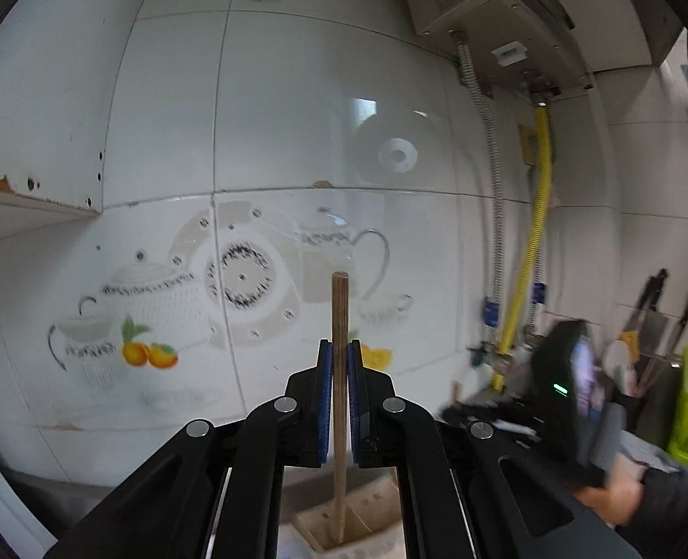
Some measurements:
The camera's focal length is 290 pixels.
What's the depth to the spot at x=158, y=168? In inches, please.
8.8 in
Out of the spot at x=402, y=189 and the spot at x=179, y=221, which is closer in?
The spot at x=179, y=221
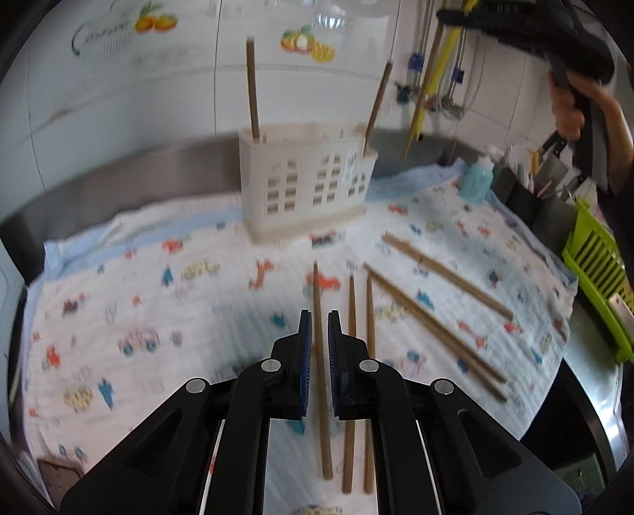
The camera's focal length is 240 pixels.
What's the depth to the white plastic utensil holder at x=304, y=182? In inches, please.
11.3 in
Out of the teal bottle at x=478, y=180 and the spot at x=374, y=208, which is closer in?
The spot at x=374, y=208
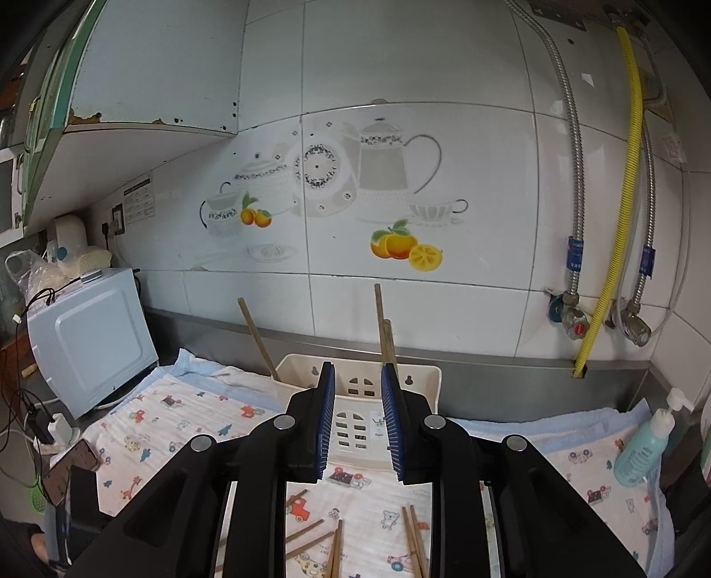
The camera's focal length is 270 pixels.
What's the depth to the spot at x=179, y=407? In inches, please.
16.6 in
Out of the spot at x=449, y=375 and the holder at x=360, y=423, which is closer in?
The holder at x=360, y=423
